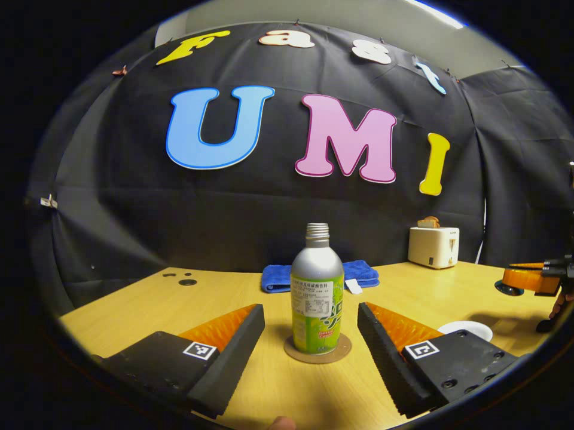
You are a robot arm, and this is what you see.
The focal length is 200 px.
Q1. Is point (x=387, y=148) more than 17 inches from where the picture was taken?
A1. yes

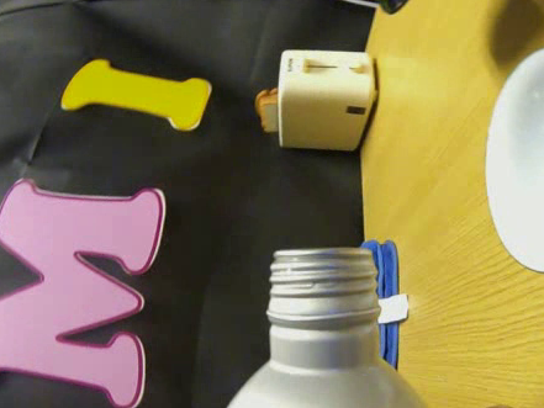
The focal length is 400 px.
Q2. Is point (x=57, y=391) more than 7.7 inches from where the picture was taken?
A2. yes

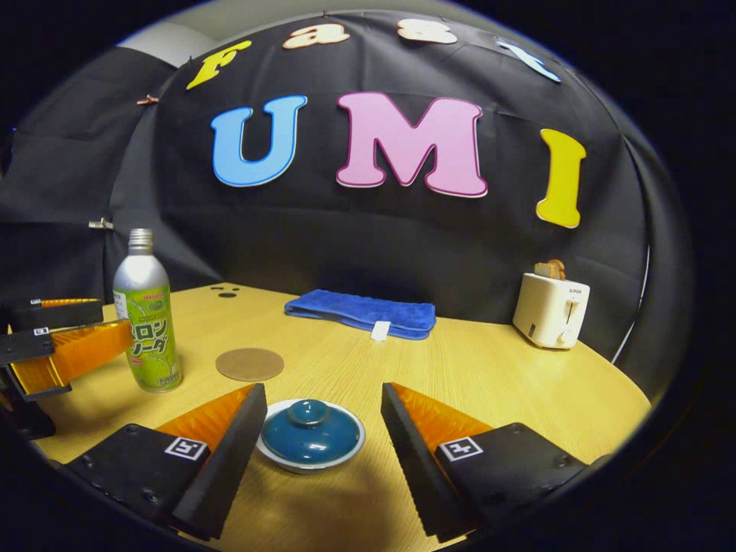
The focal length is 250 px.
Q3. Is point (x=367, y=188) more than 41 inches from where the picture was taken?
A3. no

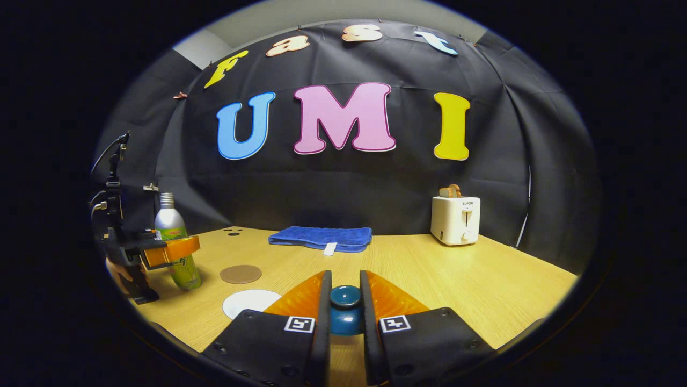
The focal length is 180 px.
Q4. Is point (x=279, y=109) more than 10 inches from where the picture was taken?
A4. yes

